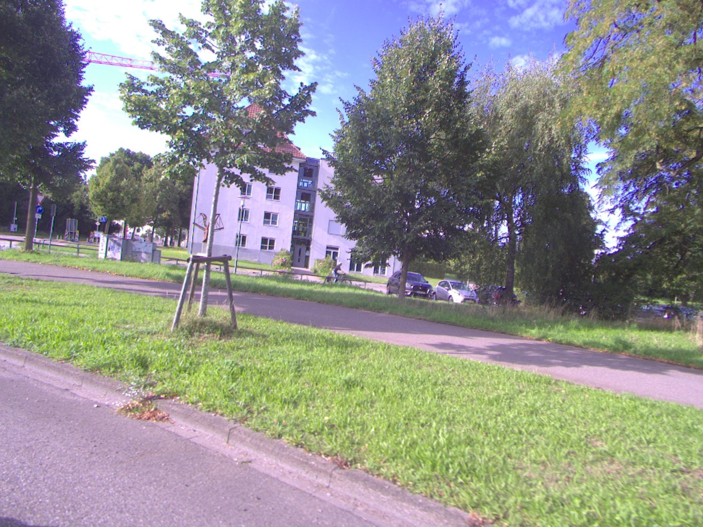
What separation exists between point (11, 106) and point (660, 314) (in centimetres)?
2088

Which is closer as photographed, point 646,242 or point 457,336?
point 457,336

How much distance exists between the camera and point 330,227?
4933 centimetres

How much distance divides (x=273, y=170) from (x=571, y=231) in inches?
612

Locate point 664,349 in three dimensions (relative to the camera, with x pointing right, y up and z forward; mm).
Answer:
(7275, -1925, 9666)

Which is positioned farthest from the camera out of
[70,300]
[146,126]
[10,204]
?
[10,204]

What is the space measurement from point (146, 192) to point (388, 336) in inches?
2651

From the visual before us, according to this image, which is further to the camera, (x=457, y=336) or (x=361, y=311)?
(x=361, y=311)

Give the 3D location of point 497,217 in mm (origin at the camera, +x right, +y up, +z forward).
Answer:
(6202, 1865, 18126)

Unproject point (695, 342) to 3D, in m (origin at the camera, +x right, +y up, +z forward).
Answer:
(9.14, -2.02, 11.03)

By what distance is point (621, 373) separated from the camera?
7572 mm

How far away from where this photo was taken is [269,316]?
10082 mm

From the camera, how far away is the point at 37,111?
34.8ft

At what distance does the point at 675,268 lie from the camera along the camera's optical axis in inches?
809

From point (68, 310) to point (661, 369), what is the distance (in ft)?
36.4

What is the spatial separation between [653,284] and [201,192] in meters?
41.1

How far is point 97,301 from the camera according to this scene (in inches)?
357

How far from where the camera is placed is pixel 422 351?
7543 mm

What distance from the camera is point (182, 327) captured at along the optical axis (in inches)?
263

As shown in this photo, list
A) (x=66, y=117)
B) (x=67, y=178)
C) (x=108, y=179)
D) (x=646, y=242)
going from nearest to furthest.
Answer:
(x=66, y=117) < (x=646, y=242) < (x=67, y=178) < (x=108, y=179)

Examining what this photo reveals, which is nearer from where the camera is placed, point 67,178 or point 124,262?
point 124,262

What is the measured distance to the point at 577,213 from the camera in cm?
1736

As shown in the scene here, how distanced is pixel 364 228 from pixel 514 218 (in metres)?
6.54
